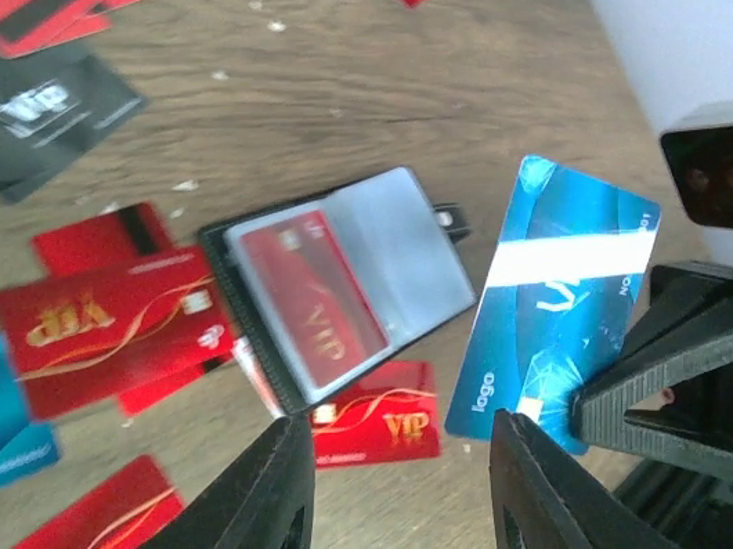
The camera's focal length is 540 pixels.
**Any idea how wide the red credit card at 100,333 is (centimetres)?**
5 cm

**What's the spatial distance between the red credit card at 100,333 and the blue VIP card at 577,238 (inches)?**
8 in

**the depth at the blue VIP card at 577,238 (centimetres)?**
16 cm

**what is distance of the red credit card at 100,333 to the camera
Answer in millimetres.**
225 mm

